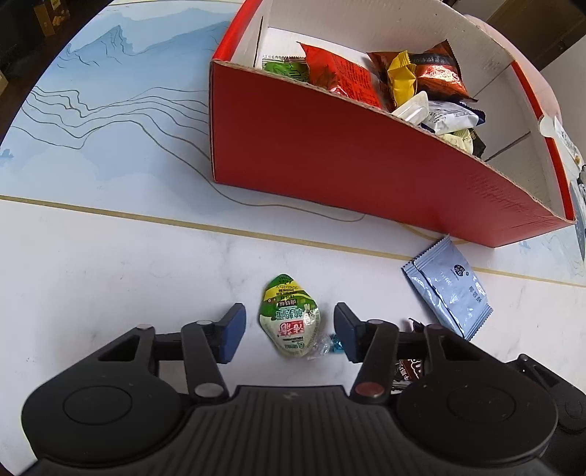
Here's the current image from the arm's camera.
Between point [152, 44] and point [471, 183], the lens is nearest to point [471, 183].
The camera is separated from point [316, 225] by 19.3 cm.
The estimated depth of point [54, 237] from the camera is 14.7 cm.
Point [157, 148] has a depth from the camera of 17.9 cm.
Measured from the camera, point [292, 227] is 18.9 cm away.
